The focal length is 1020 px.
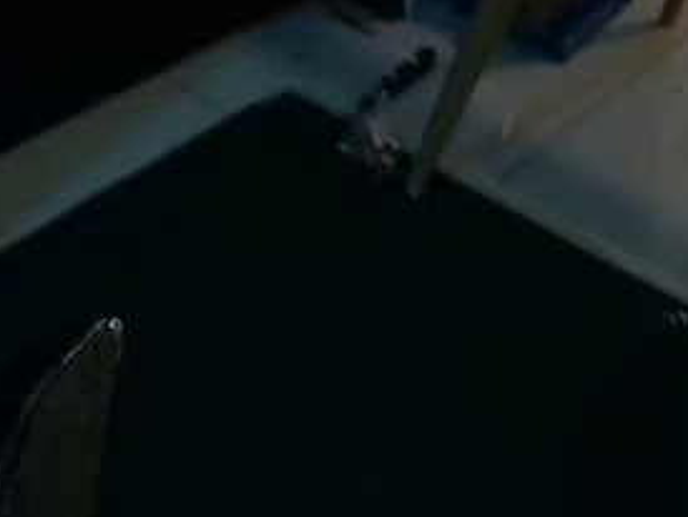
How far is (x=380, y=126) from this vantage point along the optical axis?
1.350 metres

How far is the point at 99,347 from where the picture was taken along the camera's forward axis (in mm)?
104

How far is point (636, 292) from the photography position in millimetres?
1155

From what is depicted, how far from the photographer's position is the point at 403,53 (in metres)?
1.484

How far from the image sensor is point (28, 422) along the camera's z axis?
0.086 meters

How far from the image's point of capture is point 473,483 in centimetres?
97.4

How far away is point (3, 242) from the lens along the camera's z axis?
1192 millimetres

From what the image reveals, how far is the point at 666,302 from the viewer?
114.4 cm

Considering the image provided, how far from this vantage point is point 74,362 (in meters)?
0.096
